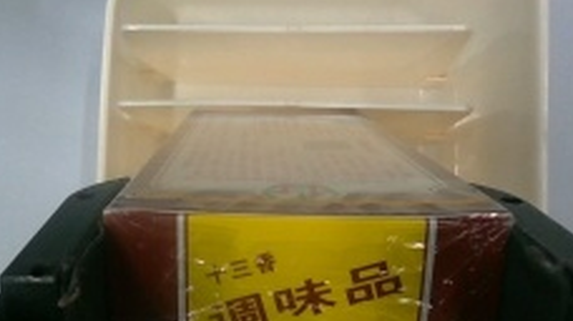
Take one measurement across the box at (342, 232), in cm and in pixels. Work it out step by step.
Real size: about 5.8 cm
Opposite edges: (106, 227), (506, 237)
Size in the image = sqrt((506 - 106)^2 + (237 - 227)^2) = 400 px
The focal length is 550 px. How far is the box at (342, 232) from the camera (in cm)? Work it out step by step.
Depth = focal length * real size / size in the image = 550 * 5.8 / 400 = 8.0 cm
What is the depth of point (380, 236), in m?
0.08
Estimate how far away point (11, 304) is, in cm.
6.9
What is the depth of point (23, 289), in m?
0.07
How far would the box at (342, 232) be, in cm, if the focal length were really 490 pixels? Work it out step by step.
Depth = focal length * real size / size in the image = 490 * 5.8 / 400 = 7.1 cm
